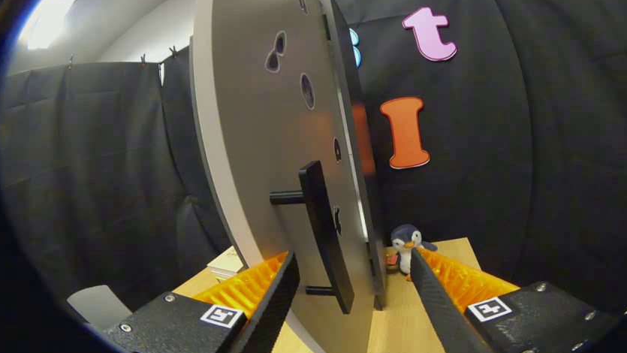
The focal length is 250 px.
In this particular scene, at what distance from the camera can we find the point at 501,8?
531 mm

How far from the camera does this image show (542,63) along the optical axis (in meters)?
0.528

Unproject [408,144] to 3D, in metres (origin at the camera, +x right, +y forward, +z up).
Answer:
(0.345, 0.839, 0.130)

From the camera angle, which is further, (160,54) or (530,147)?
(160,54)

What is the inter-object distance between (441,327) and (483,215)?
0.935 metres

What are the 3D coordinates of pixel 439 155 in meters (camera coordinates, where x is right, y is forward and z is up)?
(0.451, 0.800, 0.081)

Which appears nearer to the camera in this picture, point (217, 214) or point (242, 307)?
point (242, 307)

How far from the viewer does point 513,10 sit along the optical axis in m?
0.503

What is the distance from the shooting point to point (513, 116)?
0.653m

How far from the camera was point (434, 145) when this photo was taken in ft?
2.622

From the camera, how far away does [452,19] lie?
642mm

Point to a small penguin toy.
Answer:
(406, 242)

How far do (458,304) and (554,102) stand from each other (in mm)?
1037

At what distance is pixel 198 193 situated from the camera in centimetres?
121.4

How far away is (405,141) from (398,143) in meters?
0.026

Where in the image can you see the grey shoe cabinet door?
(251, 96)

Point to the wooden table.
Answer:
(402, 337)

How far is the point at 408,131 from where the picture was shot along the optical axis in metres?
0.827

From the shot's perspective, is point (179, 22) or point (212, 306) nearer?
point (212, 306)

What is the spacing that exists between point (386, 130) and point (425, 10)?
1.935 feet
